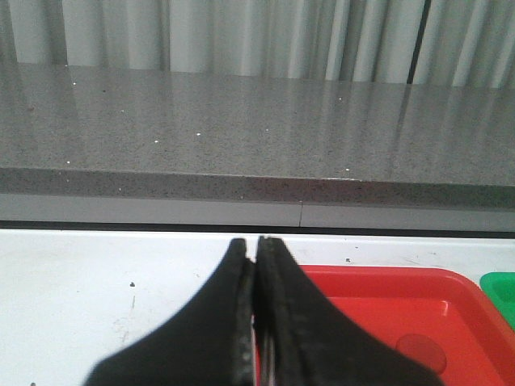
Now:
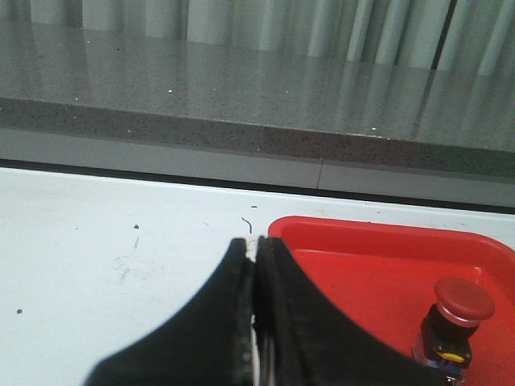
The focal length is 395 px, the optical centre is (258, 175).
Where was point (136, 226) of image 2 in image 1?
[132, 284]
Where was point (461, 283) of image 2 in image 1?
[419, 338]
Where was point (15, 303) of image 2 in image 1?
[27, 376]
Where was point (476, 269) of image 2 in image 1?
[443, 302]
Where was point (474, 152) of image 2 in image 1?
[441, 187]
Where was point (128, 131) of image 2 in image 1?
[119, 189]
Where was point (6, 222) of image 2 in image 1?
[12, 290]
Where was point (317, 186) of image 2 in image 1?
[299, 224]
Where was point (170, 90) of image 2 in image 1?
[156, 141]
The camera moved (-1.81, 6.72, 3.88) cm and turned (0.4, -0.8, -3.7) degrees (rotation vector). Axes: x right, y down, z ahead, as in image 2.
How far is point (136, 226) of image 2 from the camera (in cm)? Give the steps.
In image 1: (132, 284)
Lens distortion: small
Without the rotation = (132, 284) rotated by (-0.4, 0.8, 3.7) degrees = (131, 278)
Shift in y = 278 − 226 = 52 px
Pixels from centre = 278 − 175 = 103 px
Depth = (focal length × move down − pixels from centre × move ahead) ÷ shift = (395 × 6.72 − 103 × 3.88) ÷ 52 = (2654.4 − 399.64) ÷ 52 = 2254.76 ÷ 52 = 43.4 cm
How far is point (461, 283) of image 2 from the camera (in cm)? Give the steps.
In image 1: (419, 338)
Lens distortion: small
Without the rotation = (419, 338) rotated by (-0.4, 0.8, 3.7) degrees = (415, 352)
Shift in y = 352 − 283 = 69 px
Pixels from centre = 352 − 175 = 177 px
Depth = (focal length × move down − pixels from centre × move ahead) ÷ shift = (395 × 6.72 − 177 × 3.88) ÷ 69 = (2654.4 − 686.76) ÷ 69 = 1967.64 ÷ 69 = 28.5 cm
